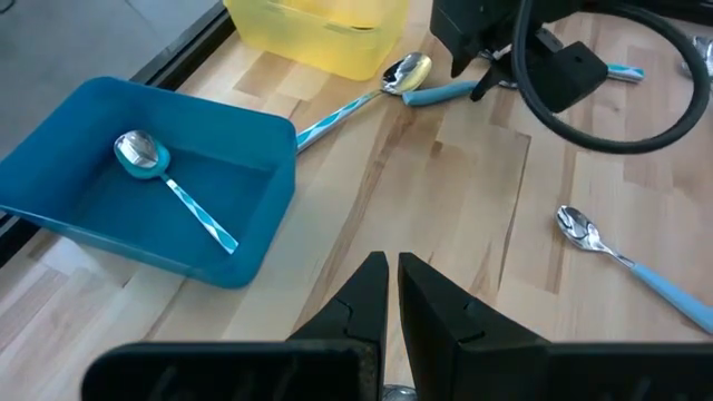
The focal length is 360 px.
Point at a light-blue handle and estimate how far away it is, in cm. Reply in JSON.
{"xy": [657, 282], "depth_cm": 27.1}
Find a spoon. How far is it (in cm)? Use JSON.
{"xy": [580, 232], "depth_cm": 29.0}
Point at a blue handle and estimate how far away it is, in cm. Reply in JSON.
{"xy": [427, 96], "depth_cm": 36.7}
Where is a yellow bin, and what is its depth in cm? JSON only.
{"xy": [338, 35], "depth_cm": 34.8}
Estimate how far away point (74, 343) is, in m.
0.25
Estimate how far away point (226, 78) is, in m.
0.39
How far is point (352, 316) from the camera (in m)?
0.07
